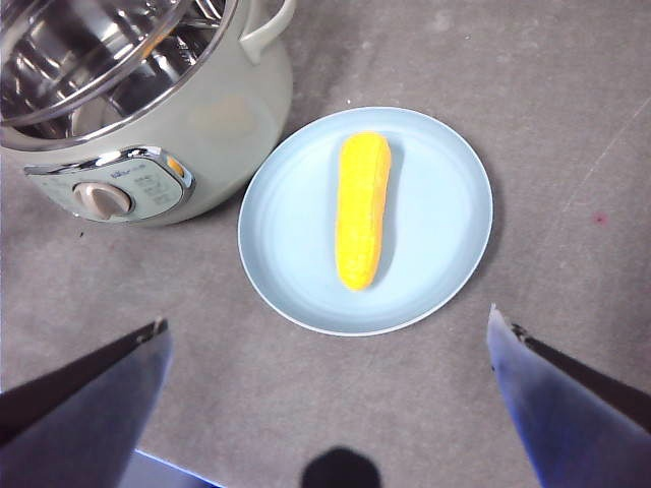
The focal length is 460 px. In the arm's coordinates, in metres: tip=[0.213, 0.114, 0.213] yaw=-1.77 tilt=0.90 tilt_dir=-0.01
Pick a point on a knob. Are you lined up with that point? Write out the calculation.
Knob: pixel (105, 200)
Going straight down, the gripper lands at: (399, 425)
Error right in the image ≈ -0.202 m
Error up in the image ≈ 0.151 m
Image right, in the arm's axes = (cos(yaw), sin(yaw)) = (cos(-1.77), sin(-1.77)) = (-0.198, -0.980)
Image up, in the arm's axes = (-sin(yaw), cos(yaw)) = (0.980, -0.198)
Move = error right × image right + error up × image up = -0.202 × (-0.198, -0.980) + 0.151 × (0.980, -0.198) = (0.188, 0.168) m
New position = tip + move = (0.213, 0.114) + (0.188, 0.168) = (0.401, 0.282) m
Distance to move = √(0.188² + 0.168²) = 0.252 m
Lined up (within 0.02 m)? 0.252 ≥ 0.02, so no
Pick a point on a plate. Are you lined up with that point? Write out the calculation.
Plate: pixel (439, 198)
Going straight down, the gripper lands at: (399, 425)
Error right in the image ≈ 0.044 m
Error up in the image ≈ 0.168 m
Image right, in the arm's axes = (cos(yaw), sin(yaw)) = (cos(-1.77), sin(-1.77)) = (-0.198, -0.980)
Image up, in the arm's axes = (-sin(yaw), cos(yaw)) = (0.980, -0.198)
Move = error right × image right + error up × image up = 0.044 × (-0.198, -0.980) + 0.168 × (0.980, -0.198) = (0.156, -0.076) m
New position = tip + move = (0.213, 0.114) + (0.156, -0.076) = (0.369, 0.038) m
Distance to move = √(0.156² + (-0.076)²) = 0.174 m
Lined up (within 0.02 m)? 0.174 ≥ 0.02, so no
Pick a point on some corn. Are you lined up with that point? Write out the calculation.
Corn: pixel (364, 158)
Going straight down, the gripper lands at: (399, 425)
Error right in the image ≈ -0.011 m
Error up in the image ≈ 0.190 m
Image right, in the arm's axes = (cos(yaw), sin(yaw)) = (cos(-1.77), sin(-1.77)) = (-0.198, -0.980)
Image up, in the arm's axes = (-sin(yaw), cos(yaw)) = (0.980, -0.198)
Move = error right × image right + error up × image up = -0.011 × (-0.198, -0.980) + 0.190 × (0.980, -0.198) = (0.188, -0.027) m
New position = tip + move = (0.213, 0.114) + (0.188, -0.027) = (0.401, 0.087) m
Distance to move = √(0.188² + (-0.027)²) = 0.190 m
Lined up (within 0.02 m)? 0.190 ≥ 0.02, so no
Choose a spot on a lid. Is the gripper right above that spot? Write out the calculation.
Lid: pixel (68, 50)
Going straight down, the gripper lands at: (399, 425)
Error right in the image ≈ -0.274 m
Error up in the image ≈ 0.314 m
Image right, in the arm's axes = (cos(yaw), sin(yaw)) = (cos(-1.77), sin(-1.77)) = (-0.198, -0.980)
Image up, in the arm's axes = (-sin(yaw), cos(yaw)) = (0.980, -0.198)
Move = error right × image right + error up × image up = -0.274 × (-0.198, -0.980) + 0.314 × (0.980, -0.198) = (0.362, 0.206) m
New position = tip + move = (0.213, 0.114) + (0.362, 0.206) = (0.575, 0.320) m
Distance to move = √(0.362² + 0.206²) = 0.417 m
Lined up (within 0.02 m)? 0.417 ≥ 0.02, so no
